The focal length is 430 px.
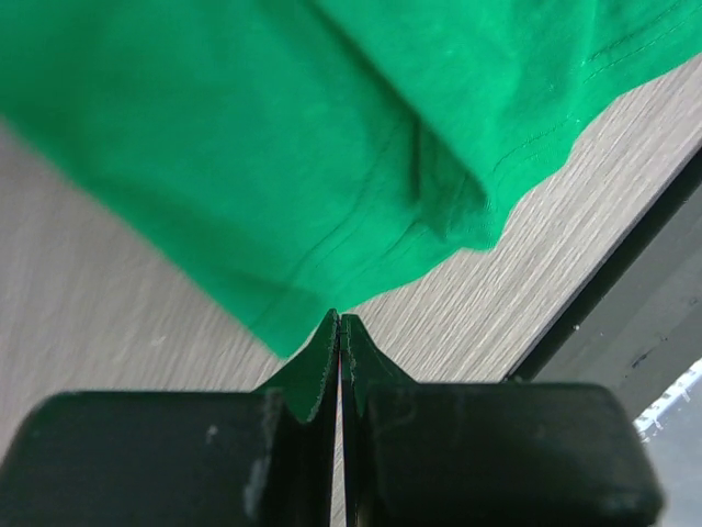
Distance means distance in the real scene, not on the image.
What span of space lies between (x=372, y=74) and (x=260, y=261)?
7.4cm

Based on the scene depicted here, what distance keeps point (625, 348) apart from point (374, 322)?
0.518ft

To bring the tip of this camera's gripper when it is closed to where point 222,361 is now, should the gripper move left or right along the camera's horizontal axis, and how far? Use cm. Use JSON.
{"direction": "left", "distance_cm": 5.3}

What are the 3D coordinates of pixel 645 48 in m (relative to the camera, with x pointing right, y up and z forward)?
(0.096, 0.071, 0.140)

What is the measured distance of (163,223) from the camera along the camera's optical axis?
146mm

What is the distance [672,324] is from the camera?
9.60 inches

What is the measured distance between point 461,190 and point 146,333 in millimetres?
131

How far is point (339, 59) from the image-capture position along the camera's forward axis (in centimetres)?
12.3

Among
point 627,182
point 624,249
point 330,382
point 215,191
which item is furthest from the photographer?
point 624,249

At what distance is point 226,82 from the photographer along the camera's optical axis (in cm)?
12.1

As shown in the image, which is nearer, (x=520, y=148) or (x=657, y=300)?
(x=520, y=148)

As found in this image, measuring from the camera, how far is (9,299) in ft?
0.491

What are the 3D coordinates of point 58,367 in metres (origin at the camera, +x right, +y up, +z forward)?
(-0.116, -0.040, 0.168)

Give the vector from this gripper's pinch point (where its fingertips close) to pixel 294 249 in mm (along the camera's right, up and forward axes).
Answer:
(-18, 24, 8)

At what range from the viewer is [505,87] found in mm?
126

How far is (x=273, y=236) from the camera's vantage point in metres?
0.152

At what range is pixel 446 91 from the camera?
111 mm

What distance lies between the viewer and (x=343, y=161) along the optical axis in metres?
0.141

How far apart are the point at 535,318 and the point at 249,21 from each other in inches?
7.28

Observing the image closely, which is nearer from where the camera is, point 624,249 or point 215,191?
point 215,191

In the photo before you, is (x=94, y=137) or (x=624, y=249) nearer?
(x=94, y=137)

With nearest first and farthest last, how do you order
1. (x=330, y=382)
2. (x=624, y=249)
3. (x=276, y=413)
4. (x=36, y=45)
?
1. (x=276, y=413)
2. (x=330, y=382)
3. (x=36, y=45)
4. (x=624, y=249)

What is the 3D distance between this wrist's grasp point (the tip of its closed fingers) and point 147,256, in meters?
0.073

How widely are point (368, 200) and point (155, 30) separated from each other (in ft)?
0.263

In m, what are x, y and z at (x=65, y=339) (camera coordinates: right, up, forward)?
(-0.109, -0.028, 0.163)

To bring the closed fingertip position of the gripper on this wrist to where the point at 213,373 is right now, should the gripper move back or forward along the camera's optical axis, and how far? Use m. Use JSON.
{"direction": "forward", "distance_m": 0.039}

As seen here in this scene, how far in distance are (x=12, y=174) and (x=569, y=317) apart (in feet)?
0.804
